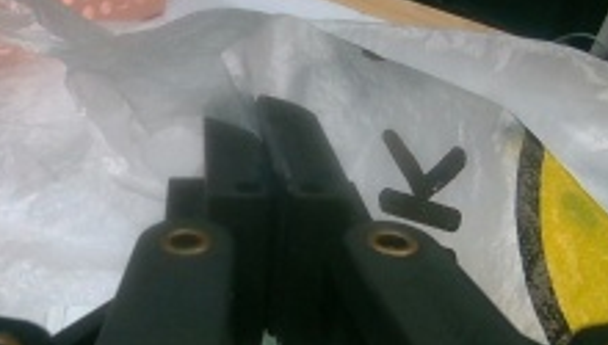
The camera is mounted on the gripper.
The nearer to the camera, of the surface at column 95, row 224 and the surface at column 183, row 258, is the surface at column 183, row 258.
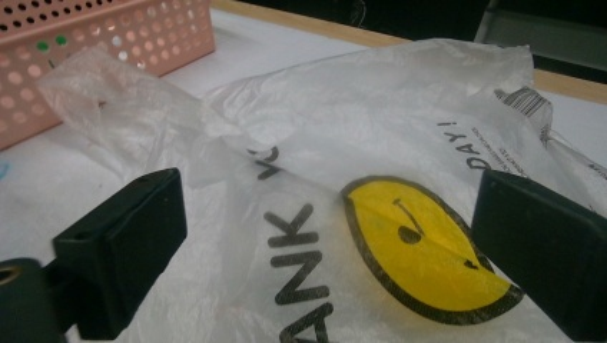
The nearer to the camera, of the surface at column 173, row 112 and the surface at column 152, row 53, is the surface at column 173, row 112.
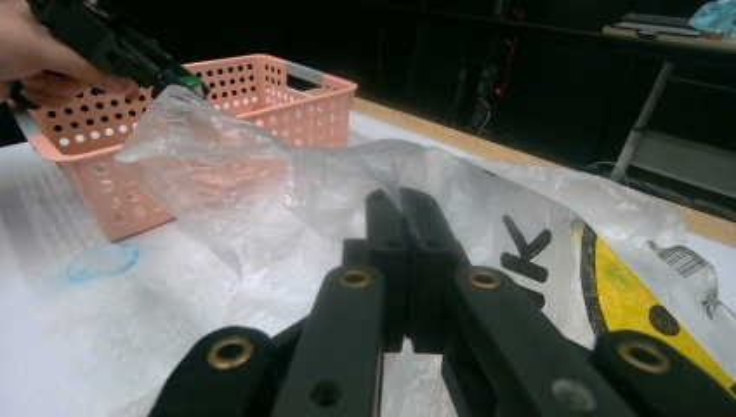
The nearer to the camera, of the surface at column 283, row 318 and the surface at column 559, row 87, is the surface at column 283, row 318.
